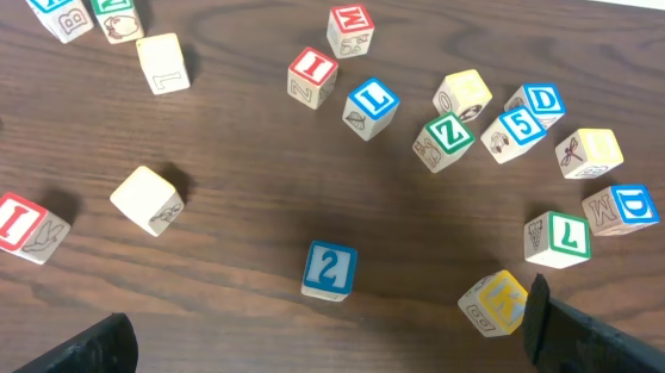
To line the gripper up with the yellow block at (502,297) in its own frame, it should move 11.3 centimetres right and 8.6 centimetres down.
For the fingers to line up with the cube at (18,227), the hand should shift 18.2 centimetres left.
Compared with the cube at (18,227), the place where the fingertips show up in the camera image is lower.
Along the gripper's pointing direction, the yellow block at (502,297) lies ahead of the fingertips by 12.6 centimetres.
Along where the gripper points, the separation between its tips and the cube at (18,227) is 12.8 centimetres.
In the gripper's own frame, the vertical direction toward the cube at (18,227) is down.
